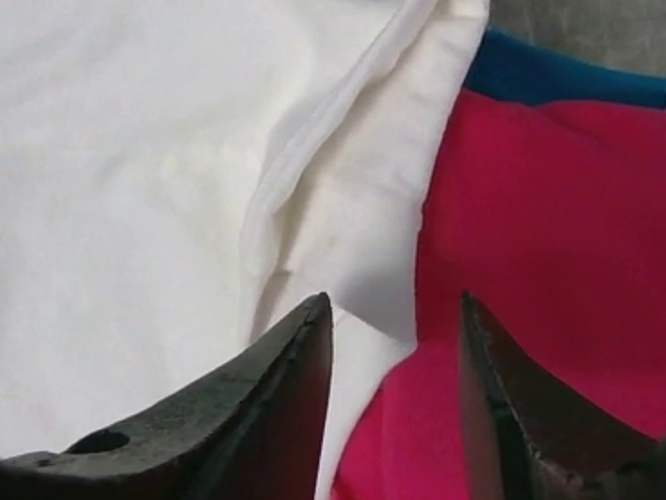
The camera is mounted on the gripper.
(1) How far from the camera would you say pixel [650, 208] is?
A) 6.0 inches B) 13.4 inches C) 8.9 inches D) 20.0 inches
Solution: A)
(2) Identify whichever of pixel [610, 358] and pixel [6, 2] lies farther from the camera.
A) pixel [610, 358] B) pixel [6, 2]
Solution: B)
(3) Depth of pixel [6, 107] from the viewer?
A) 4.8 inches B) 9.6 inches
Solution: B)
(4) Report the depth value at pixel [383, 482].
A) 7.5 inches B) 4.2 inches C) 13.5 inches D) 24.3 inches
Solution: A)
(5) Distance of pixel [517, 309] from the lens?
A) 10.3 inches B) 2.3 inches C) 3.8 inches D) 6.2 inches
Solution: D)
(6) What's the camera's distance to pixel [60, 62]?
A) 9.3 inches B) 16.1 inches C) 5.3 inches D) 3.1 inches
Solution: A)
(7) How long would a straight line from pixel [383, 482] to pixel [6, 2] be?
A) 14.6 inches B) 7.3 inches C) 3.7 inches D) 1.9 inches
Solution: B)
(8) Tell me how far it is between pixel [650, 208] and pixel [517, 309].
A) 1.5 inches B) 2.7 inches
Solution: A)
